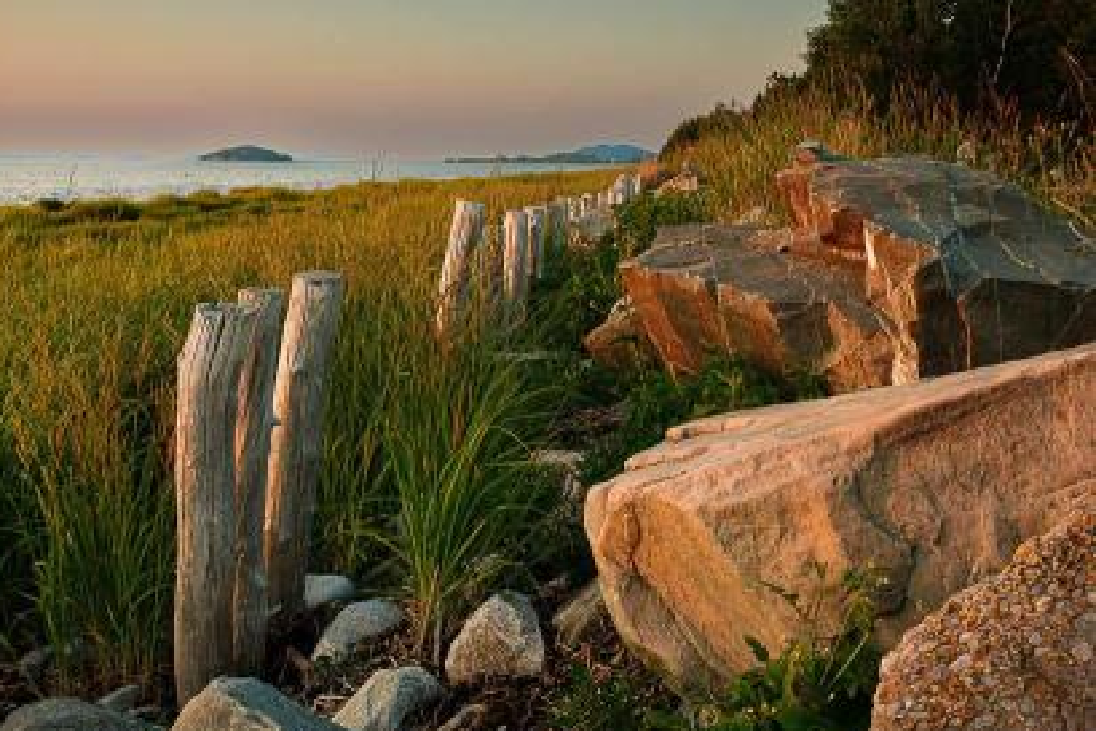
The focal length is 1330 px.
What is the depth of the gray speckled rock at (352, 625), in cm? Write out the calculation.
Endpoints: (311, 659), (401, 608)
True size ≈ 41.1 cm
Apparent size = √((401 - 311)² + (659 - 608)²) = 103 px
Depth = focal length · true size / apparent size = 1330 · 41.1 / 103 = 530.7 cm
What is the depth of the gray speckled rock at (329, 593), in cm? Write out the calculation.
Endpoints: (303, 591), (354, 591)
True size ≈ 22.0 cm
Apparent size = 354 - 303 = 51 px
Depth = focal length · true size / apparent size = 1330 · 22.0 / 51 = 573.7 cm
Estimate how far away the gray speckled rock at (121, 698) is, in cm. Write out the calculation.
Endpoints: (97, 703), (139, 686)
True size ≈ 18.5 cm
Apparent size = √((139 - 97)² + (703 - 686)²) = 45 px
Depth = focal length · true size / apparent size = 1330 · 18.5 / 45 = 546.8 cm
